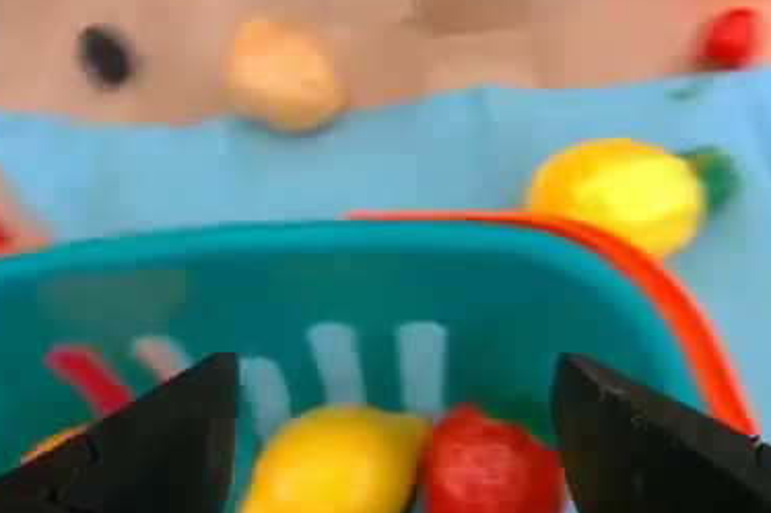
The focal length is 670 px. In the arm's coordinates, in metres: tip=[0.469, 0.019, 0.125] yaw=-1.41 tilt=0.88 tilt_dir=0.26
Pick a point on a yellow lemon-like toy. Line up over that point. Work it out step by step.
Yellow lemon-like toy: pixel (330, 479)
Where the gripper would land: (417, 505)
Error right in the picture ≈ -0.024 m
Error up in the picture ≈ 0.006 m
Picture right, in the arm's axes = (cos(yaw), sin(yaw)) = (cos(-1.41), sin(-1.41)) = (0.160, -0.987)
Picture up, in the arm's axes = (-sin(yaw), cos(yaw)) = (0.987, 0.160)
Move = error right · picture right + error up · picture up = -0.024 · (0.160, -0.987) + 0.006 · (0.987, 0.160) = (0.002, 0.025) m
New position = tip + move = (0.469, 0.019) + (0.002, 0.025) = (0.471, 0.044) m
Length of the move = √(0.002² + 0.025²) = 0.025 m
Lined up already (within 0.02 m)? 0.025 ≥ 0.02, so no
